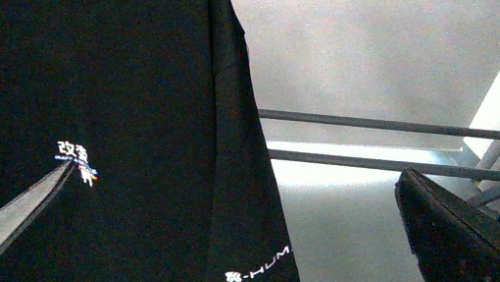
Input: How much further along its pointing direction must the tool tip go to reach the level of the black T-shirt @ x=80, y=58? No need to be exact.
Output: About 17 cm, forward only.
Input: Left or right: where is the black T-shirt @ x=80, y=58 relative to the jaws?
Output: From what I can see, left.
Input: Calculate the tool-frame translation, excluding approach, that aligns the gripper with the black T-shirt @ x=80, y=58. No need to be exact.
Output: Go 9 cm to the left and 4 cm down.
